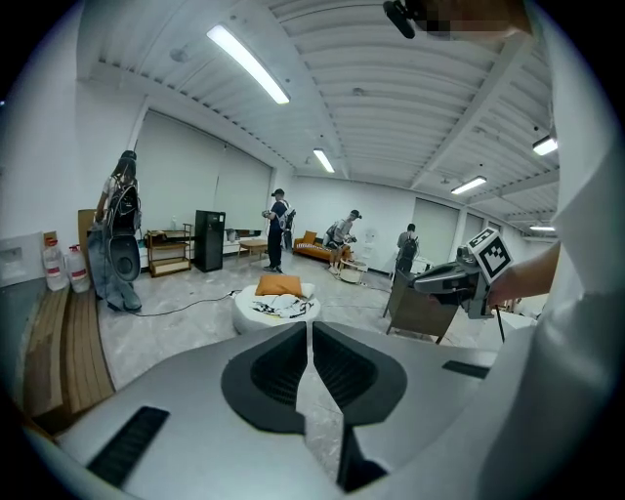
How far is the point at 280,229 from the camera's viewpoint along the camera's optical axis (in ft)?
8.986

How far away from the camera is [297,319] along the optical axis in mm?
1290

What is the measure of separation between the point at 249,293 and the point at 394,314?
174.2 cm

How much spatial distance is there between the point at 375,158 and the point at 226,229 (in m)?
3.932

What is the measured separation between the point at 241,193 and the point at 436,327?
4597 millimetres

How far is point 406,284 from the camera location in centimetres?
147.2

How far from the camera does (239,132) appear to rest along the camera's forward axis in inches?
98.99

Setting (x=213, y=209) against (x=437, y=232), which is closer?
(x=213, y=209)

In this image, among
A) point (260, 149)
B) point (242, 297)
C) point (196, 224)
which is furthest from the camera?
point (260, 149)

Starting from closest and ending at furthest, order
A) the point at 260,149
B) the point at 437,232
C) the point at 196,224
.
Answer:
the point at 196,224 → the point at 260,149 → the point at 437,232

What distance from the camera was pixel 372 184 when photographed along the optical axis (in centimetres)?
421.0

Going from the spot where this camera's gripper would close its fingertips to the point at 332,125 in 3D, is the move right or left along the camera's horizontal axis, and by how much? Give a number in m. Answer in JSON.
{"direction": "right", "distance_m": 0.377}

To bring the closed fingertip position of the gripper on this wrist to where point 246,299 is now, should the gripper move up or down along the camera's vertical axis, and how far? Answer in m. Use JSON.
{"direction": "down", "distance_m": 0.455}

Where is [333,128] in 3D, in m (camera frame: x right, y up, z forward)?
(0.411, 2.218, 2.158)

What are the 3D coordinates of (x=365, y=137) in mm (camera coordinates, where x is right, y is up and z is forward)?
(1039, 2171, 2260)

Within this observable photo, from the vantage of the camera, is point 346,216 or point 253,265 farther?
point 346,216

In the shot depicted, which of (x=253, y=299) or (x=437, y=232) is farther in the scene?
(x=437, y=232)

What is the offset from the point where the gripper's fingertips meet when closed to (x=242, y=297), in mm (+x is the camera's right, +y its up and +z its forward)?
(-746, -438, 1375)

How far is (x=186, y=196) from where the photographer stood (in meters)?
2.160

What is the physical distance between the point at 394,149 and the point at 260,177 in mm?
3458

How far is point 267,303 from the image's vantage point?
144.5 cm

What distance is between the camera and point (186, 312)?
4.128ft

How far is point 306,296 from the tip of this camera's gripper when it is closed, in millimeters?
1681

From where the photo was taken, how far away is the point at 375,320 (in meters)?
1.883

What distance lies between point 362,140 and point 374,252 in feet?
10.390

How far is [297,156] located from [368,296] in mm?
4107

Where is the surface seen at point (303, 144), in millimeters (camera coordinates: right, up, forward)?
(-170, 2561, 3014)
